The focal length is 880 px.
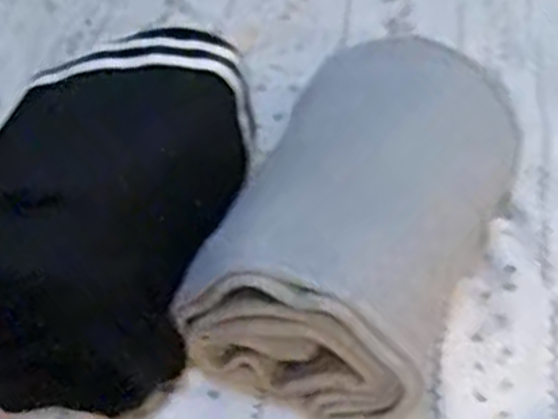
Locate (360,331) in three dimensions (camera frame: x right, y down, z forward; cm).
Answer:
(3.7, 5.7, 42.1)

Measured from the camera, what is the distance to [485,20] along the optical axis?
30.73 inches

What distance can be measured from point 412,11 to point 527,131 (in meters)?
0.187

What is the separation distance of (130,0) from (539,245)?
1.368 ft

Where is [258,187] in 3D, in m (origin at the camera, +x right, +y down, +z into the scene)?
(-0.012, -0.012, 0.512)

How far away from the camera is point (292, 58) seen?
766 millimetres

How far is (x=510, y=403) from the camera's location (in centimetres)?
47.0

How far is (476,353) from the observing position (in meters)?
0.491

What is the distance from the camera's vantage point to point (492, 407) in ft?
1.523

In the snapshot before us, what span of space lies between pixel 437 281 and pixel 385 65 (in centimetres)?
16.5

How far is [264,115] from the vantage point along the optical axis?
66.9cm

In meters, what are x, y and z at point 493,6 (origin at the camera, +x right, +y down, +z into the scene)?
(0.172, -0.165, 0.800)

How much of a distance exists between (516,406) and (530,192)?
17.5 cm

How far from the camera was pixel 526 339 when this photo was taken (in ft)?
1.638

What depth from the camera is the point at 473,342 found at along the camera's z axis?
495 mm

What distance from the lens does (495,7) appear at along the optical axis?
0.798 metres
